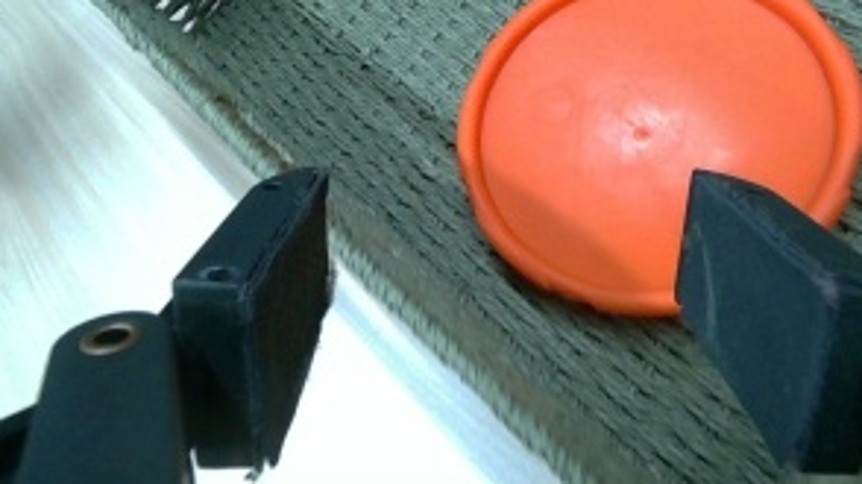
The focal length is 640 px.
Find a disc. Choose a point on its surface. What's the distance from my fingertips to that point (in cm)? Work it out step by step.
Where the fingertips would meet: pixel (492, 201), depth ≈ 11.2 cm
Disc: pixel (643, 107), depth ≈ 25.2 cm
Ahead = object depth - fingertip depth = 25.2 - 11.2 = 14.0 cm
Right of the fingertips ≈ 7.1 cm
Down from the fingertips ≈ -2.9 cm
Distance = √(ahead² + right² + down²) = √(14.0² + 7.1² + (-2.9)²) = 16.0 cm
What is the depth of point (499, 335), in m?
0.258
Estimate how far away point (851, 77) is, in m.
0.221
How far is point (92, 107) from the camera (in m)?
0.426
